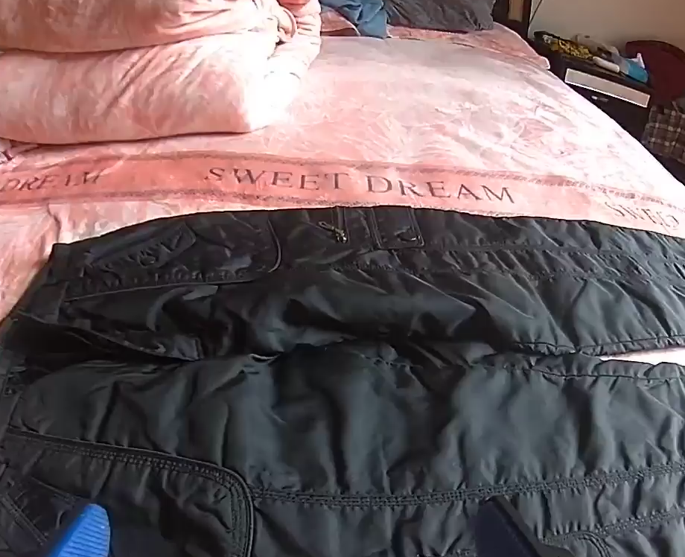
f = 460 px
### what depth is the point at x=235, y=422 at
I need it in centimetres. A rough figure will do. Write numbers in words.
Twenty-nine centimetres.

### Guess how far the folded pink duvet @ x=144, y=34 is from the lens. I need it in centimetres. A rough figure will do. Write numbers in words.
Sixty-one centimetres.

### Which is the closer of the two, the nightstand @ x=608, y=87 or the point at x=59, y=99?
The point at x=59, y=99.

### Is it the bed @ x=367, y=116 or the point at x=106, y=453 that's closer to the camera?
The point at x=106, y=453.

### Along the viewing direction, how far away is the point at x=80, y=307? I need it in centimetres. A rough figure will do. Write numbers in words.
Thirty-seven centimetres.

